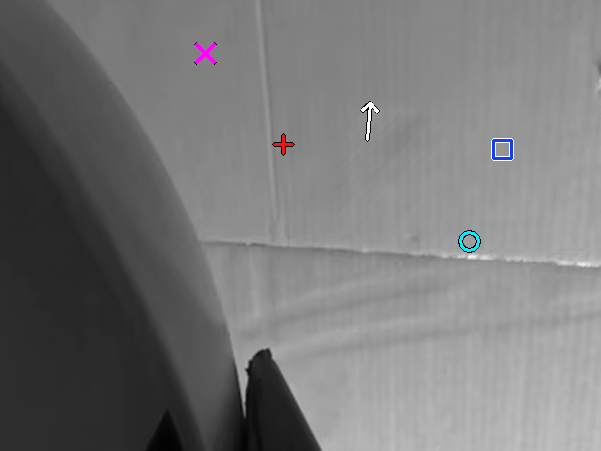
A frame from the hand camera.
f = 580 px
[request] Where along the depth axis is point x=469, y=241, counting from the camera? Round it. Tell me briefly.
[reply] About 39 cm.
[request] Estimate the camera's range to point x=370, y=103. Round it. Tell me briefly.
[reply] 37 cm, roughly.
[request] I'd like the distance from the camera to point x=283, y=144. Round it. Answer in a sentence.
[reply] That's 40 cm.
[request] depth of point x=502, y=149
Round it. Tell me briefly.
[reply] Somewhere near 36 cm.
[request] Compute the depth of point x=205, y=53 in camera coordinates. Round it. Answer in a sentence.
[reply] It's roughly 38 cm from the lens.
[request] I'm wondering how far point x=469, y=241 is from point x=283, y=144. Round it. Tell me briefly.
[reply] Roughly 14 cm.
